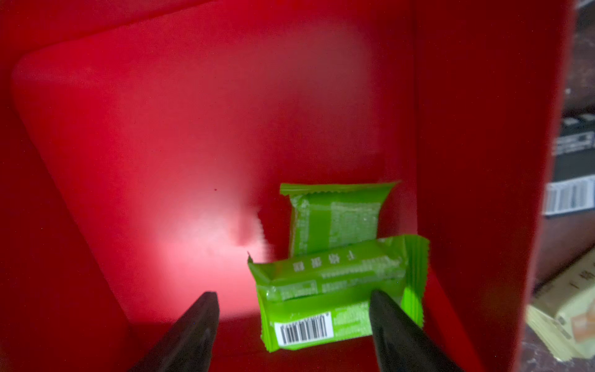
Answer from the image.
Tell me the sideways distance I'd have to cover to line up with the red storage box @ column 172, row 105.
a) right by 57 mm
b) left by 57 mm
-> b) left by 57 mm
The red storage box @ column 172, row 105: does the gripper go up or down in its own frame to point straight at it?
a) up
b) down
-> a) up
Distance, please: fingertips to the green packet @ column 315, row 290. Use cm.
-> 1.2 cm
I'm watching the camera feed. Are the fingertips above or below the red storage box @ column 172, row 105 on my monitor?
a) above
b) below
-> b) below
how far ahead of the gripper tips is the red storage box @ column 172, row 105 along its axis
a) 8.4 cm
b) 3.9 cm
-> b) 3.9 cm
